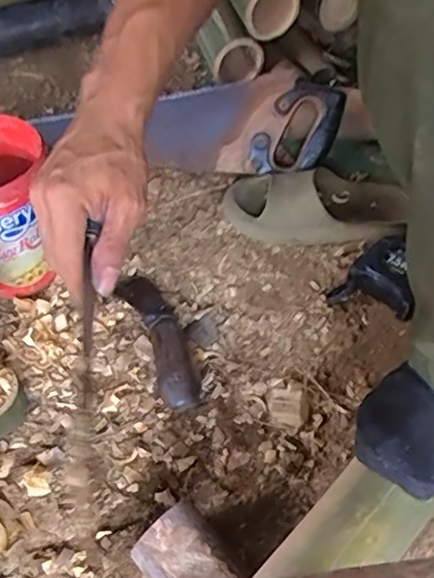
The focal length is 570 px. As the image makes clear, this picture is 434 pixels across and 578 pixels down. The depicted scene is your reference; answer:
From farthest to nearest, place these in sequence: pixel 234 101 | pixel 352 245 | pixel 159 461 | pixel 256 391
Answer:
pixel 234 101 > pixel 352 245 > pixel 256 391 > pixel 159 461

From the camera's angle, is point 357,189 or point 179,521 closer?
point 179,521

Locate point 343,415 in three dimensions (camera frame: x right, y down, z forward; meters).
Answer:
(0.134, 0.136, 0.600)

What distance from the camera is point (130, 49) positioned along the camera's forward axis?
1.320 ft

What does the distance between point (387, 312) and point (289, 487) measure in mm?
249

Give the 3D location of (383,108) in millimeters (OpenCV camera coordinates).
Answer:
(73, -77, 282)

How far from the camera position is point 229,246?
29.44 inches

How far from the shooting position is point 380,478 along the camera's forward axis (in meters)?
0.44

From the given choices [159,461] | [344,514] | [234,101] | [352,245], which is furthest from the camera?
[234,101]

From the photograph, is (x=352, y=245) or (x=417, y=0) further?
(x=352, y=245)

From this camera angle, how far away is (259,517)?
525 millimetres

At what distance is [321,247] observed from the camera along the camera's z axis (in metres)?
0.75

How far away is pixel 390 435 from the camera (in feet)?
1.48

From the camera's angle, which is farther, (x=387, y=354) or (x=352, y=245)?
(x=352, y=245)

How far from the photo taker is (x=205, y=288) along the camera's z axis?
712 mm

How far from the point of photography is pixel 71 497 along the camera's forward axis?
20.80 inches

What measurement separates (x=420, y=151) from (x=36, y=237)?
0.48m

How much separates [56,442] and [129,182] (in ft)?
1.01

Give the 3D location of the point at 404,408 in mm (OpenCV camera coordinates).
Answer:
(152, 99, 466)

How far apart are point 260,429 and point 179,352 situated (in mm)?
117

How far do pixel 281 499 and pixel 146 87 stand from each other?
1.233 feet

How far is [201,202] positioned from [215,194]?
2.5 cm

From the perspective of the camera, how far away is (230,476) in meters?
0.56
